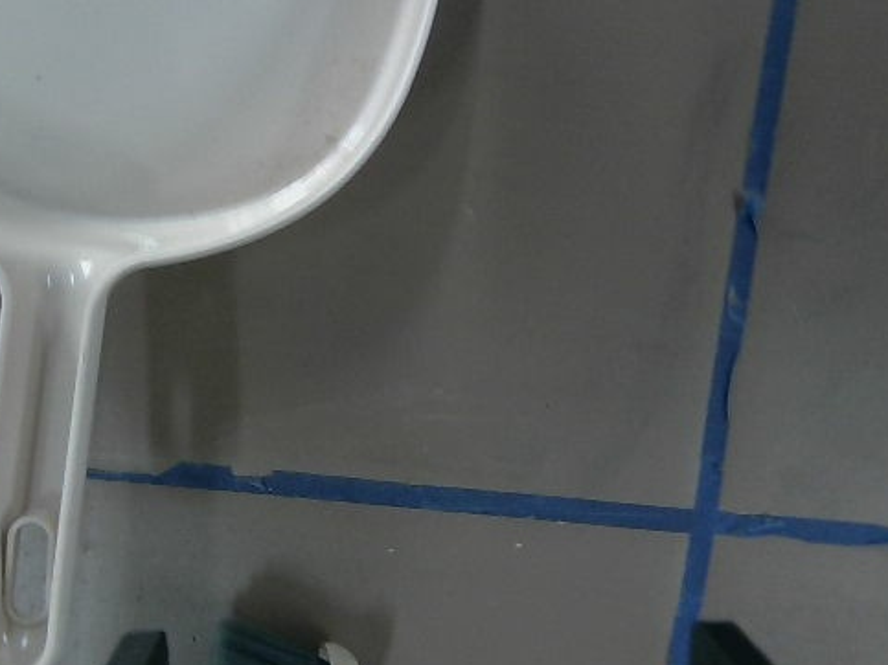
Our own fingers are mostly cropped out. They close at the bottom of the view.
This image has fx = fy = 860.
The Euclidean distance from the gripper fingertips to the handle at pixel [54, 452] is 16 cm.
